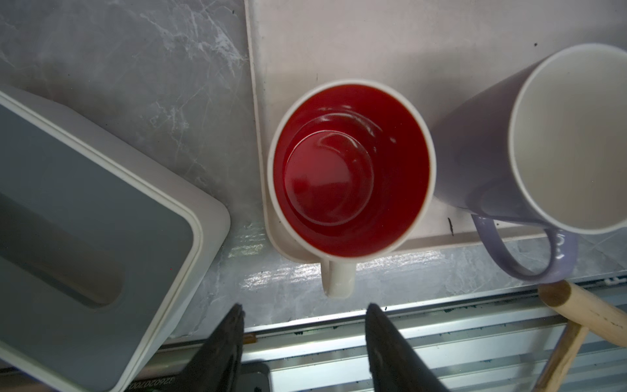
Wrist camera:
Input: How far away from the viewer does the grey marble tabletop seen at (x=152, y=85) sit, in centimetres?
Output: 18.4
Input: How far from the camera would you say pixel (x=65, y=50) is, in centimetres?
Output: 18.0
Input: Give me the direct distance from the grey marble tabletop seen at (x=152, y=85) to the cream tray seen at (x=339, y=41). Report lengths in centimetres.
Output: 16.0
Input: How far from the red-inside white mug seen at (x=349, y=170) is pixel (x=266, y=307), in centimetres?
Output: 13.1
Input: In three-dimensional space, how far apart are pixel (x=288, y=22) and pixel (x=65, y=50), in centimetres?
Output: 18.5
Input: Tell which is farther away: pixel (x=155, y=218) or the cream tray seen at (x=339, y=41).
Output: cream tray seen at (x=339, y=41)
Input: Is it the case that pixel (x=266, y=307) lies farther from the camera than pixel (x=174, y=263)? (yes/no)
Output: Yes
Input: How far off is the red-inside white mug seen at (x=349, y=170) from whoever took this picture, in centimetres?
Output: 17.4
